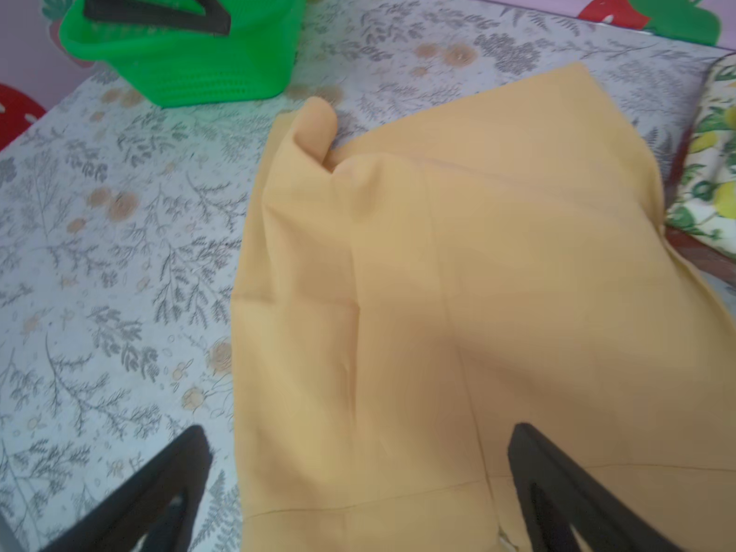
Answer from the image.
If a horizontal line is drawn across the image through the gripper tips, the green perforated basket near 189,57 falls above it.
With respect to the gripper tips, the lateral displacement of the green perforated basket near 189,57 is 7.3 inches left.
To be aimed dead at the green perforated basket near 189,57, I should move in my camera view up.
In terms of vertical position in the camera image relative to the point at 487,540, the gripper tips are further up.
